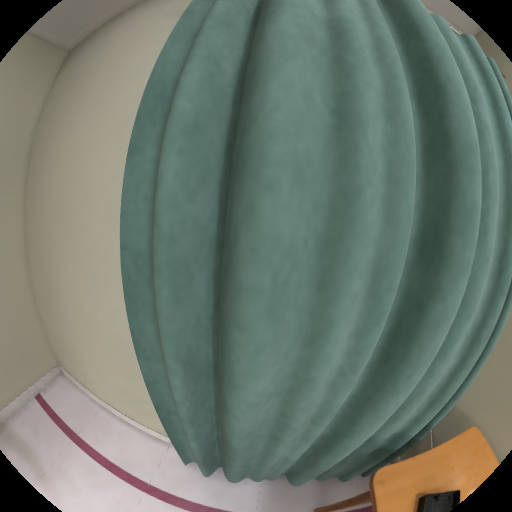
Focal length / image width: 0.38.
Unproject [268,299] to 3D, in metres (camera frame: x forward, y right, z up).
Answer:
(0.261, 0.017, -0.060)

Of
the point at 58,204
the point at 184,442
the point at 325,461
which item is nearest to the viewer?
the point at 325,461

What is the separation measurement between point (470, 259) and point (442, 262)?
0.061 metres

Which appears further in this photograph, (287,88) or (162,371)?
(162,371)

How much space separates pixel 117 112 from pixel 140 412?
1.387 meters

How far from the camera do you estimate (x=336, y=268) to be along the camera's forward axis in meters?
0.269

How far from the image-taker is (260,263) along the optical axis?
0.811 feet

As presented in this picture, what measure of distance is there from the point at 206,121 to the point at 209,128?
1.4cm

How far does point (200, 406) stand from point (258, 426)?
165 mm

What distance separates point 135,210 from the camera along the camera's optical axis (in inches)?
13.26

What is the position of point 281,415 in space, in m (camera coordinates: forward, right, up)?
(0.368, 0.064, -0.401)

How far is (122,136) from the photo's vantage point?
0.401 meters

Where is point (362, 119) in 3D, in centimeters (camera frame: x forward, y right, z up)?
(20.8, 15.9, 20.4)

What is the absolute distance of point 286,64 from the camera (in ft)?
0.601

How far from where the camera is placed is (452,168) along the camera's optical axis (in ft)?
0.609

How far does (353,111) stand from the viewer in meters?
0.211

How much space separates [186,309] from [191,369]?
0.511 ft

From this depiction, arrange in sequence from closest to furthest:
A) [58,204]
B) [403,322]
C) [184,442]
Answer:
[403,322] < [58,204] < [184,442]

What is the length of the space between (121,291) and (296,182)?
22.97 inches

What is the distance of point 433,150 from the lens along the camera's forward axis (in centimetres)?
21.6

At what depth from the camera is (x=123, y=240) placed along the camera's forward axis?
1.080 feet

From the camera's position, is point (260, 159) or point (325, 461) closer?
point (260, 159)

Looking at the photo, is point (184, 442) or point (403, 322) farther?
point (184, 442)
